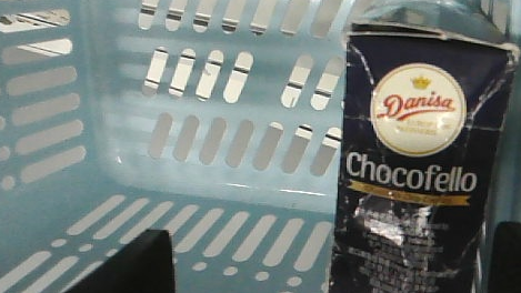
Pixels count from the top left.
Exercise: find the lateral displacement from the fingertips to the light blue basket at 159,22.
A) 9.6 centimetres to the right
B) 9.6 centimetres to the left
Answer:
B)
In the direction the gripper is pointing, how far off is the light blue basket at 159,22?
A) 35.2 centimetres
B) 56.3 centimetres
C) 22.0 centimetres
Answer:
C)
